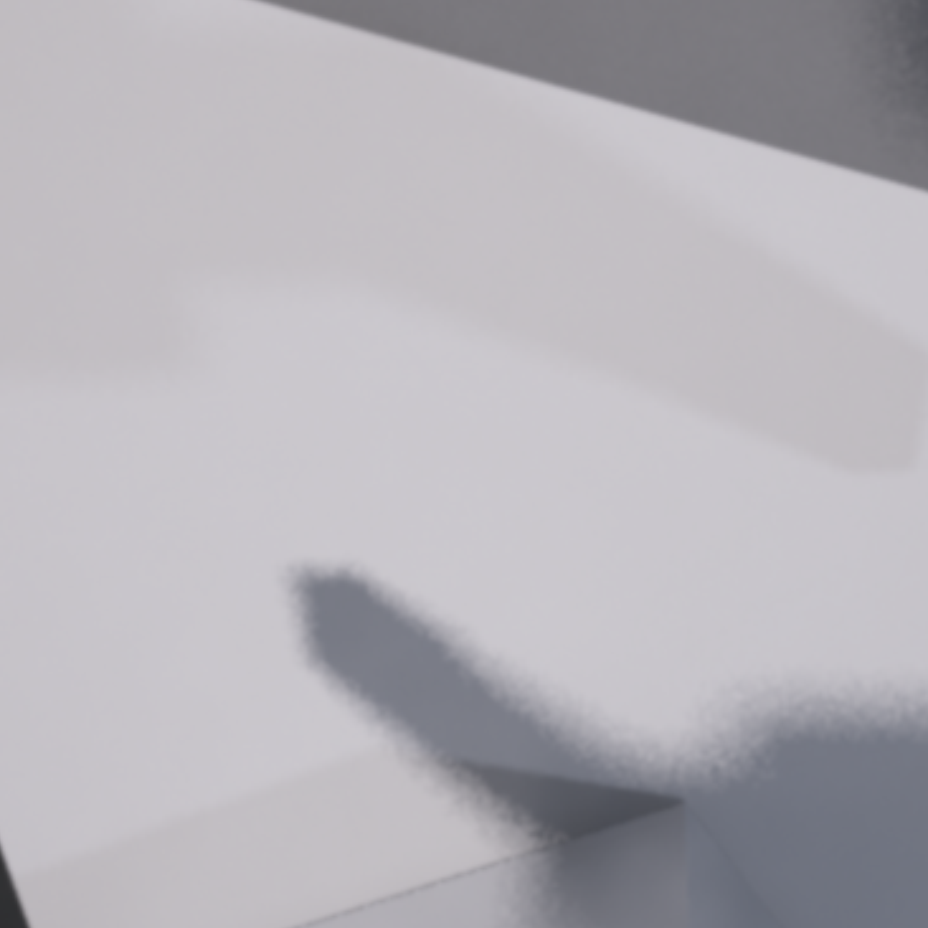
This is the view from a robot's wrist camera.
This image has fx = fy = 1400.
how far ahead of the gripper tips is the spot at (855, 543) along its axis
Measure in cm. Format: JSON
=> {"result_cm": 6}
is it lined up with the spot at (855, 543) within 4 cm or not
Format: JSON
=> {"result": true}
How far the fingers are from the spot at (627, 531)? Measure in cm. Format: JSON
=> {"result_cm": 6}
